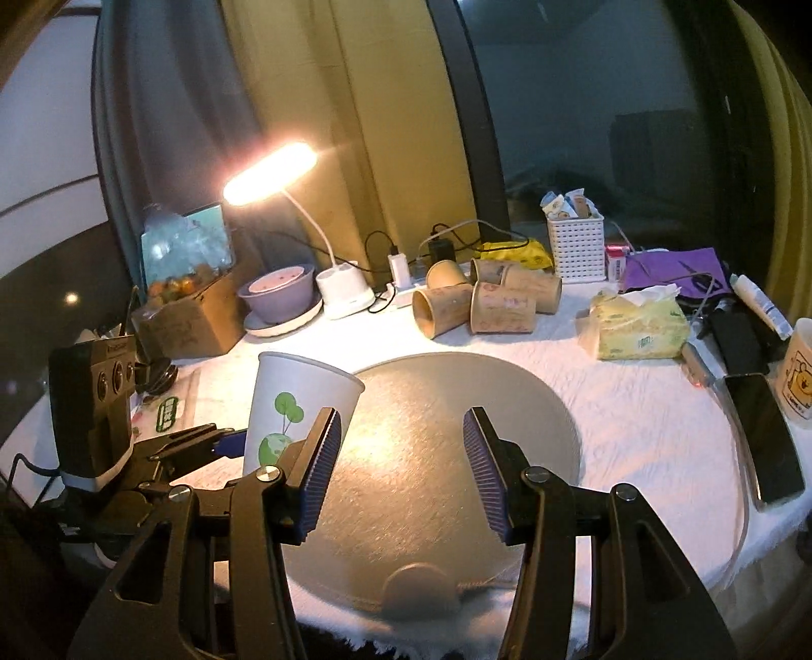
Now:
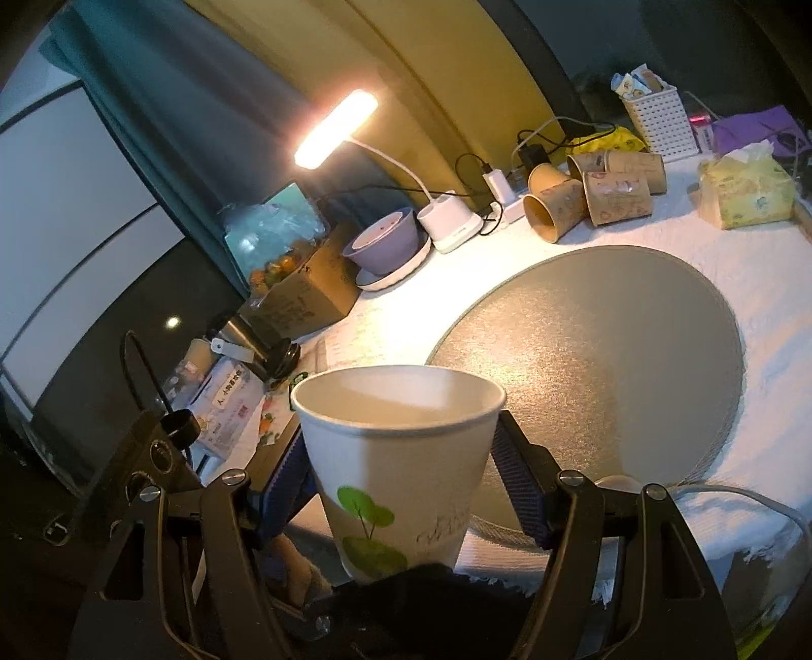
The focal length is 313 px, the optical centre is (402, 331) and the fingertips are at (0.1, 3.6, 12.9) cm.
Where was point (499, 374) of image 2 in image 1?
[342, 452]
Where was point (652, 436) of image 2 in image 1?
[470, 537]
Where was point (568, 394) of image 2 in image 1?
[399, 484]
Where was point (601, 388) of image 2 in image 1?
[430, 485]
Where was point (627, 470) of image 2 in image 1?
[439, 562]
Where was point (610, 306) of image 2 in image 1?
[459, 412]
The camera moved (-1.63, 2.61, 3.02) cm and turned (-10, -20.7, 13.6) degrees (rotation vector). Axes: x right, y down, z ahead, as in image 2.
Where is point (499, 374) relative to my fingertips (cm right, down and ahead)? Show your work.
Match in image 1: (342, 452)
Lens distortion: too large to triangulate
Depth by eye: about 27.7 cm
Right of the camera: about 9.0 cm
Down from the camera: about 3.9 cm
Offset = (right, down, depth) - fingertips = (9.0, 3.9, 27.7) - (0.1, 3.6, 12.9) = (8.9, 0.3, 14.8) cm
Between the fingers? no
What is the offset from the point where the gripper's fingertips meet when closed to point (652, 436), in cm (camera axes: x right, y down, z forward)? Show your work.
Match in image 1: (470, 537)
Lens distortion: too large to triangulate
Depth by eye: about 14.4 cm
Right of the camera: about 16.1 cm
Down from the camera: about 6.7 cm
Offset = (right, down, depth) - fingertips = (16.1, 6.7, 14.4) - (0.1, 3.6, 12.9) = (16.0, 3.1, 1.5) cm
Between the fingers? no
